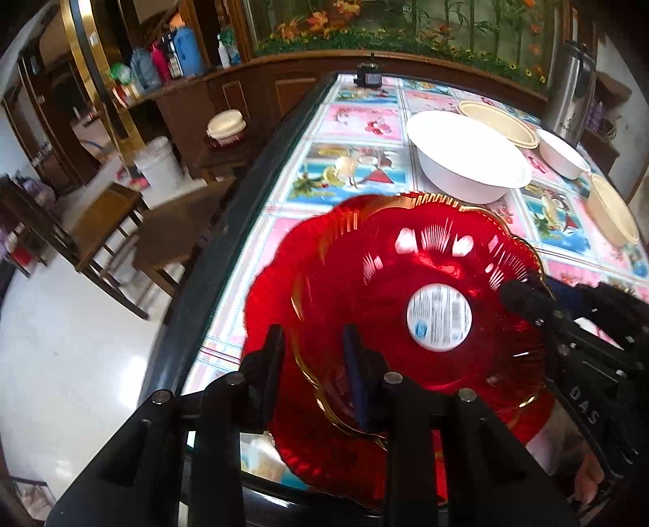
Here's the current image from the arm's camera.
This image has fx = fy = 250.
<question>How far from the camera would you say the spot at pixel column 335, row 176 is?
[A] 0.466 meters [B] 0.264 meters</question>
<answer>[B] 0.264 meters</answer>
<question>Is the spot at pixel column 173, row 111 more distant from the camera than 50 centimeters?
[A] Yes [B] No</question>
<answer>[A] Yes</answer>
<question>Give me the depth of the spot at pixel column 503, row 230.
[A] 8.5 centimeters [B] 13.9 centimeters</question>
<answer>[B] 13.9 centimeters</answer>
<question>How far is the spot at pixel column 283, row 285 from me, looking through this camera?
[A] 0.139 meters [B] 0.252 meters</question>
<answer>[A] 0.139 meters</answer>
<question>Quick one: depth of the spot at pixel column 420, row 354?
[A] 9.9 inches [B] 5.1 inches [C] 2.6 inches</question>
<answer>[B] 5.1 inches</answer>
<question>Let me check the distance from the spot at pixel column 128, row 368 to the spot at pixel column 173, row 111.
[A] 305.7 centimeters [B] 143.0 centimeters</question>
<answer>[B] 143.0 centimeters</answer>
